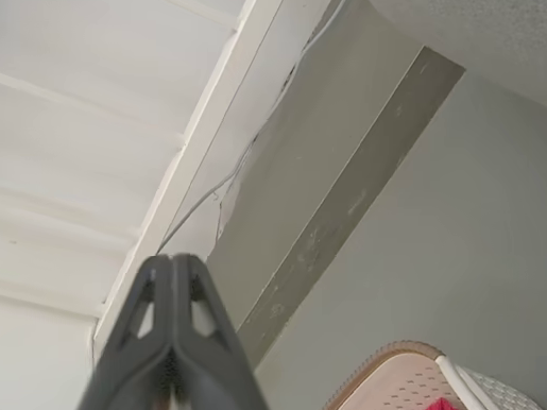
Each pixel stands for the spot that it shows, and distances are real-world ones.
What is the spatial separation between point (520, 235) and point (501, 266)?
36mm

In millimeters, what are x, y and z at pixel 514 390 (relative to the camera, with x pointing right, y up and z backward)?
(211, -165, -508)

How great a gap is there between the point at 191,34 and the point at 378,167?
45.3 cm

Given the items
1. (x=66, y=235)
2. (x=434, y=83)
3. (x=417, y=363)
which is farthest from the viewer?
(x=66, y=235)

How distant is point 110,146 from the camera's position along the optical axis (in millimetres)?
1034

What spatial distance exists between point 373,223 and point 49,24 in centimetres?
66.1

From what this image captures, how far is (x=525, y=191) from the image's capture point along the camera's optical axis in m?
0.605

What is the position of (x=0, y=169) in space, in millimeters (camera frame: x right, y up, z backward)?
(-538, 75, -956)

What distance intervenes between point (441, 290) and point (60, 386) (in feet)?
2.331

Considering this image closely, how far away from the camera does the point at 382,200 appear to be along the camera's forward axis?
0.789m

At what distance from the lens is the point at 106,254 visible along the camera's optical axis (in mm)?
1046

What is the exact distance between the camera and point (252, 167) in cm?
102.4

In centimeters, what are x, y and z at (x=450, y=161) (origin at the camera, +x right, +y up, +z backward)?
(21.4, 5.3, -70.7)

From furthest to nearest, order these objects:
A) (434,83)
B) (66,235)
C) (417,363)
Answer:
(66,235)
(434,83)
(417,363)

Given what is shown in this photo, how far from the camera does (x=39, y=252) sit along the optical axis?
3.182 feet

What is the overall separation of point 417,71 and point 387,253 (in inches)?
9.35

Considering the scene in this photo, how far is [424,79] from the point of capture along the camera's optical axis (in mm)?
727

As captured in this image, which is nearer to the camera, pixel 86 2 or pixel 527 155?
pixel 527 155

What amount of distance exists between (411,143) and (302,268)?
23.9 cm

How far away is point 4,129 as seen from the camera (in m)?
0.953

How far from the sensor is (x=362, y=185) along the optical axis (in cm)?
78.8

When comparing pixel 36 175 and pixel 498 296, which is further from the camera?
pixel 36 175
